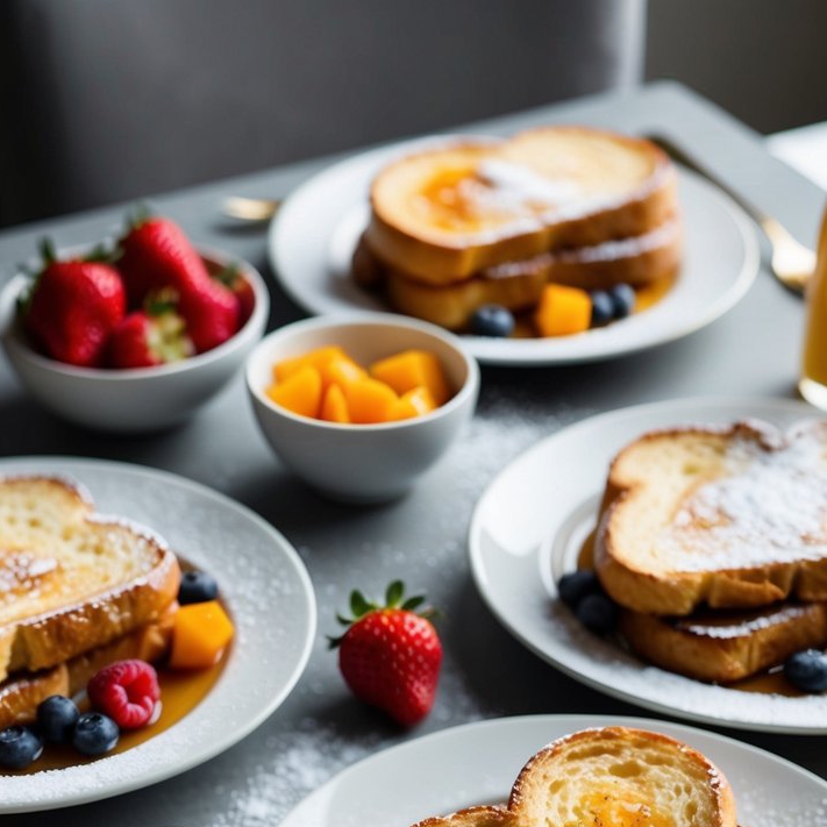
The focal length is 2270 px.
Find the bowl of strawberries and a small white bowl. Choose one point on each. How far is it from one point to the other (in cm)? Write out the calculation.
Bowl of strawberries: at (130, 327), depth ≈ 106.9 cm
Small white bowl: at (136, 384), depth ≈ 106.0 cm
Difference in the image plane ≈ 2.8 cm
Depth difference = 106.9 - 106.0 = 0.9 cm
Distance = √(difference in the image plane² + depth difference²) = √(2.8² + 0.9²) = 2.9 cm
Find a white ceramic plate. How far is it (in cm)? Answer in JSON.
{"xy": [342, 223], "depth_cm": 124.3}
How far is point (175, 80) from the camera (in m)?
1.56
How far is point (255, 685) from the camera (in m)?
0.92
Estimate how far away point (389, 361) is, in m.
1.07
